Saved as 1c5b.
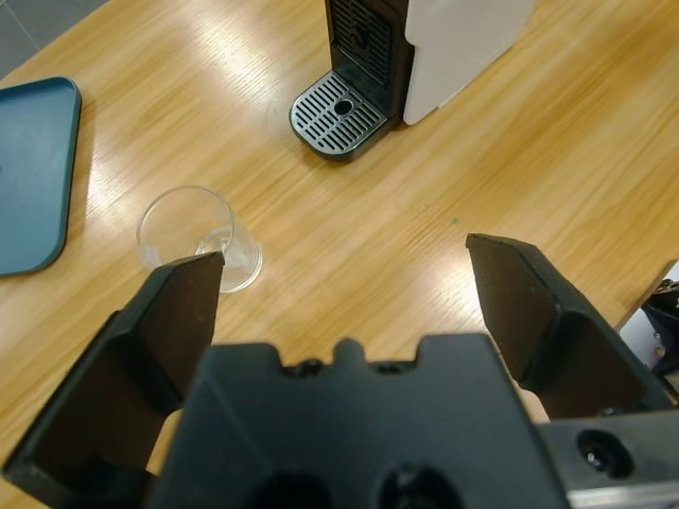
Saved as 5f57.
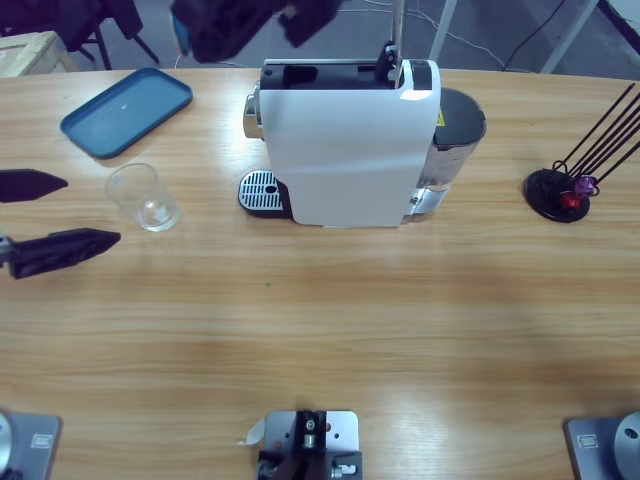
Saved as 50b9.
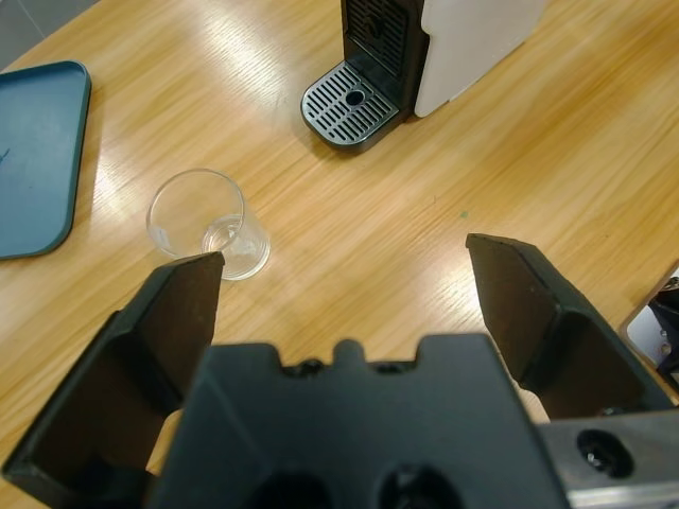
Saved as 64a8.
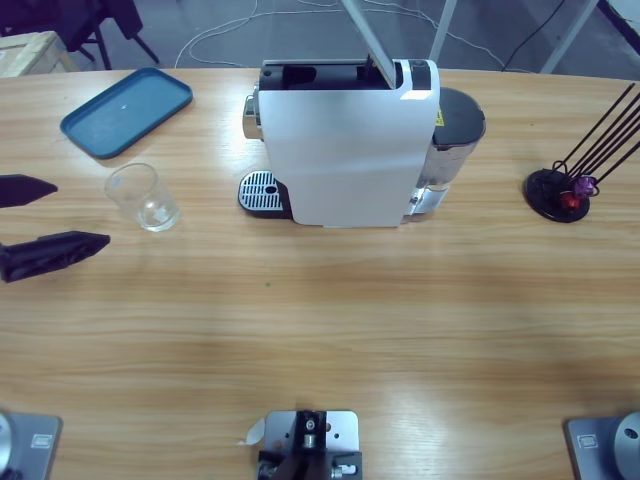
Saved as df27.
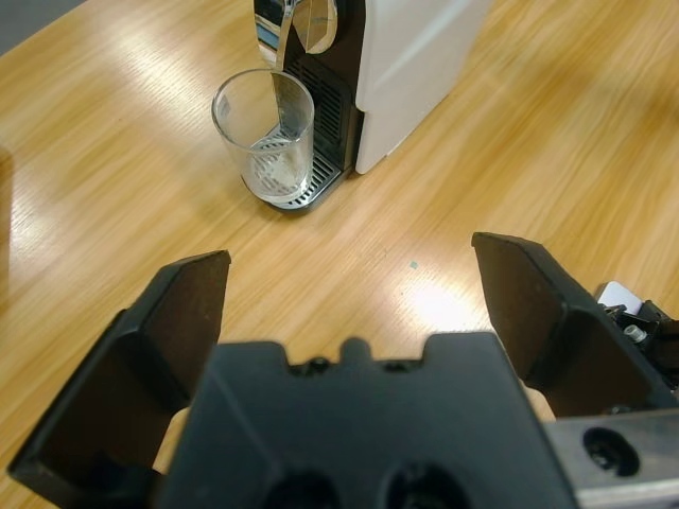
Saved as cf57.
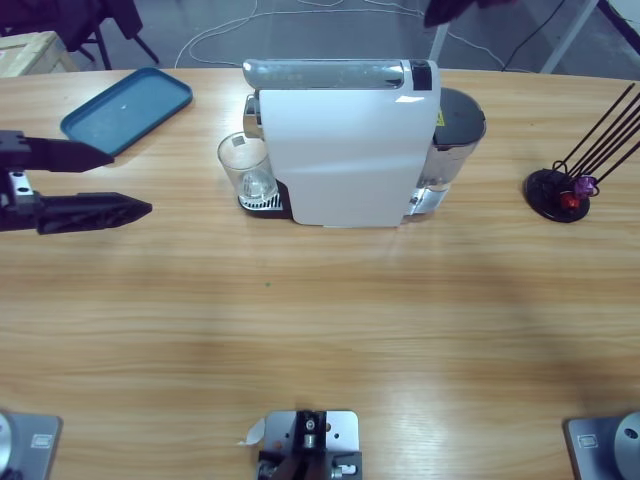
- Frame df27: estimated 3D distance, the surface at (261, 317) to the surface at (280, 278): 42mm.
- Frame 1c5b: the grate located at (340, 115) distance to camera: 314mm.
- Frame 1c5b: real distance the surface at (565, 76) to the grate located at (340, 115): 259mm.
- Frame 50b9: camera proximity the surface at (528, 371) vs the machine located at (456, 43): The surface at (528, 371).
